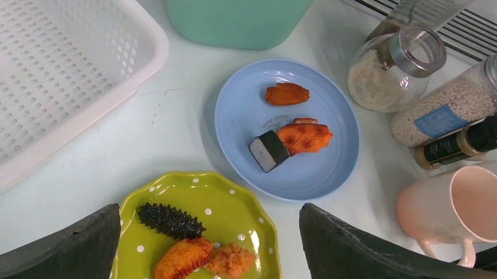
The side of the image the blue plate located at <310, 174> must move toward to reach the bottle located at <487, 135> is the right.
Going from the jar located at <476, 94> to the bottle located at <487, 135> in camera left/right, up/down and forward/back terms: 0.027 meters right, 0.045 meters down and 0.016 meters forward.
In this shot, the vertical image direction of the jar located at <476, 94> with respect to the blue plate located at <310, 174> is up.
